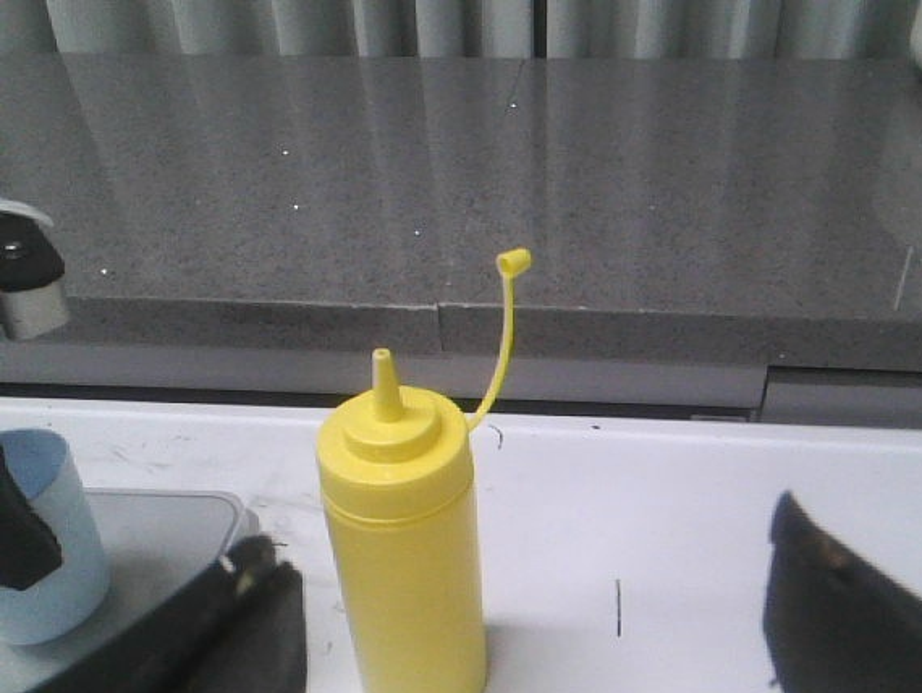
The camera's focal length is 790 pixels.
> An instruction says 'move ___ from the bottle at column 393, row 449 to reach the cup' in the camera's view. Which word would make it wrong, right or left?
right
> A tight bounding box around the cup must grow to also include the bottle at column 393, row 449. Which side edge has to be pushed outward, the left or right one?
right
